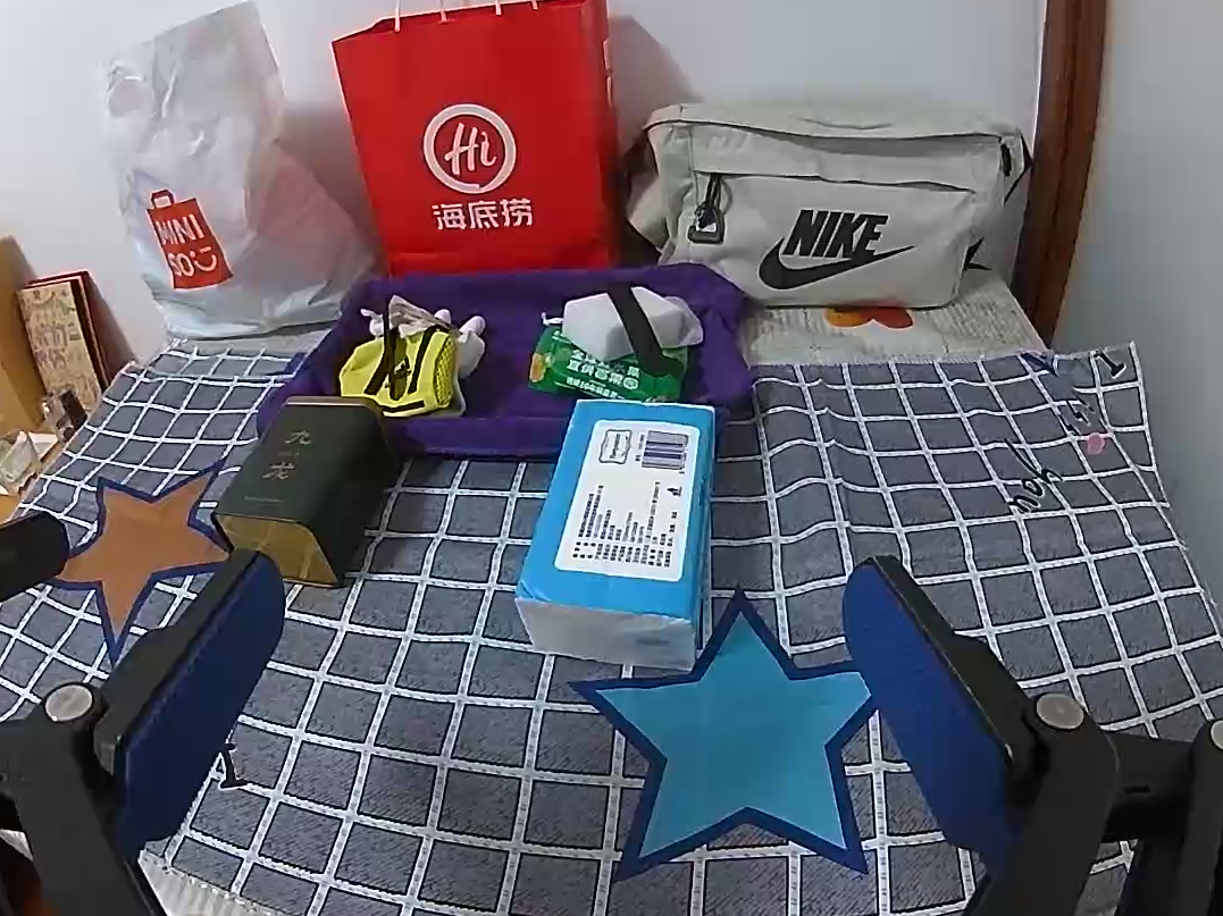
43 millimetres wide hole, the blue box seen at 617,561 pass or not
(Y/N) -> N.
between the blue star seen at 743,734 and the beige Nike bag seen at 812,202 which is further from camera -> The beige Nike bag.
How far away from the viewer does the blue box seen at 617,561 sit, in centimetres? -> 34.4 centimetres.
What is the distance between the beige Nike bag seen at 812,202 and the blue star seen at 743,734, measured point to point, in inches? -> 17.2 inches.
